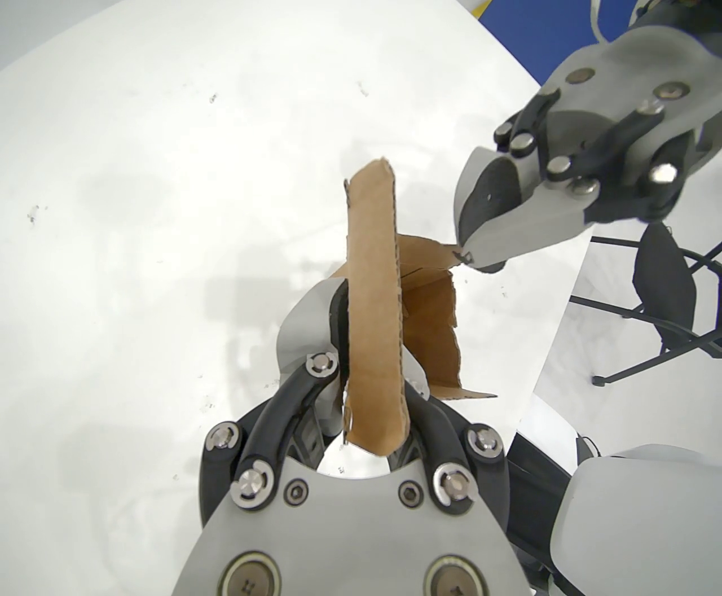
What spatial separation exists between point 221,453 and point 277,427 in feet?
0.05

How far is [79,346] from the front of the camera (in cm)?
17.9

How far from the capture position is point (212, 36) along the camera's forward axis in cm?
24.8

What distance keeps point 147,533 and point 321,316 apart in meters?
0.21

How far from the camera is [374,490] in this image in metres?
0.06

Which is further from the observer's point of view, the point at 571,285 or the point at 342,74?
the point at 571,285

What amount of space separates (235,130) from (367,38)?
220mm

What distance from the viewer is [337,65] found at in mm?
291

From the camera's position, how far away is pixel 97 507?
16.6cm

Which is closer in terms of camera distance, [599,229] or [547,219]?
[547,219]

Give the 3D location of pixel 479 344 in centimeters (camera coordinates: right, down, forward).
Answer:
(13.8, 4.2, 28.7)

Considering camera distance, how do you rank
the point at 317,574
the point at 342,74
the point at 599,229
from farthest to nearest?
the point at 599,229 → the point at 342,74 → the point at 317,574

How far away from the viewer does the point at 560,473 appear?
697mm

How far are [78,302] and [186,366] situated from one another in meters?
0.09

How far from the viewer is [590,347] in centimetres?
136.6

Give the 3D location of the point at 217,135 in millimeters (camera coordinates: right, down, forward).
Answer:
(-121, -153, 235)

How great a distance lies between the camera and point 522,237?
10.9 centimetres

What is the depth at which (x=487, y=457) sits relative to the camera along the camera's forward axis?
0.07m

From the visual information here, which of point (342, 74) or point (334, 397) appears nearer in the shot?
point (334, 397)

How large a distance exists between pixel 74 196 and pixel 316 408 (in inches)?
10.03

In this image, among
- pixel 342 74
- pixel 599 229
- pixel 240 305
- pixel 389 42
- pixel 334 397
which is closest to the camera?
pixel 334 397

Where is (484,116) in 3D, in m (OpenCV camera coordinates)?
(0.182, -0.258, 0.356)

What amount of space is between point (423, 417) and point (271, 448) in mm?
42
